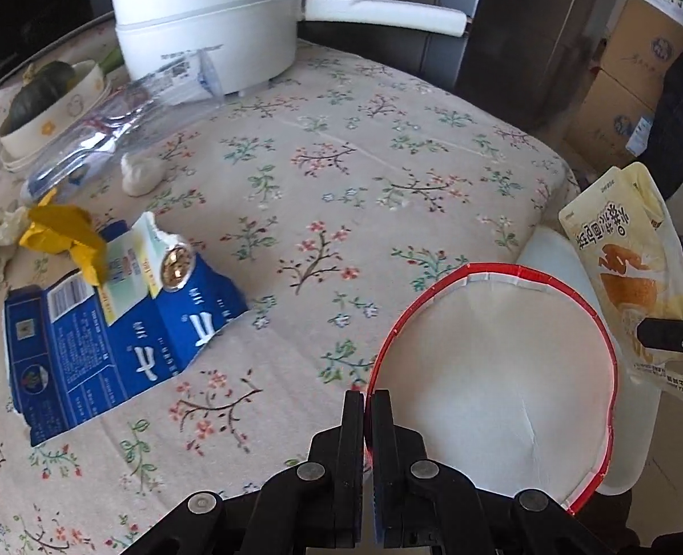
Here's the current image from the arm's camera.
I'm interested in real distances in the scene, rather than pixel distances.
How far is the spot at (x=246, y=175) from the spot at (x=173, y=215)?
It comes to 6.8 centimeters.
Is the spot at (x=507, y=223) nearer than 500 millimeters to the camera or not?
yes
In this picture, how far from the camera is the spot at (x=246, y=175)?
The camera is 27.8 centimeters from the spot at (x=246, y=175).
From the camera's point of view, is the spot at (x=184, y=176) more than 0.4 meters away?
no
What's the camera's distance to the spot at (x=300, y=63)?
41.5 centimeters from the camera.
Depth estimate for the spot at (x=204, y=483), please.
About 15.2 centimeters from the camera.
